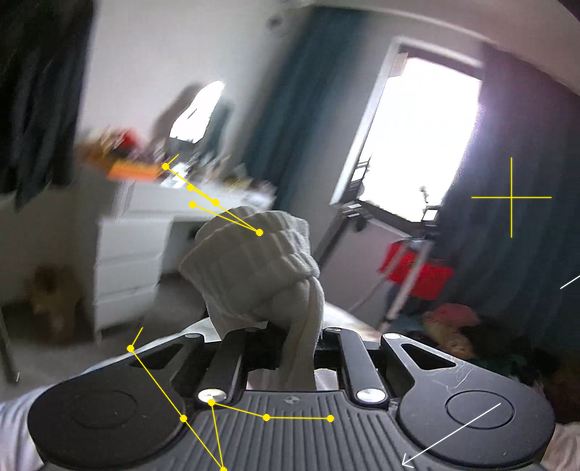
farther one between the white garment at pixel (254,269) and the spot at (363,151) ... spot at (363,151)
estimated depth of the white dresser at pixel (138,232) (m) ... 1.00
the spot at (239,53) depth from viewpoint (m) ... 1.58
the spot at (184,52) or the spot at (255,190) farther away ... spot at (255,190)
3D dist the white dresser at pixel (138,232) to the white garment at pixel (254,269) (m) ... 1.11
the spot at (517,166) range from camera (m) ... 1.23
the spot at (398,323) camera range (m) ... 1.33
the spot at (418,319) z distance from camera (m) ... 1.42
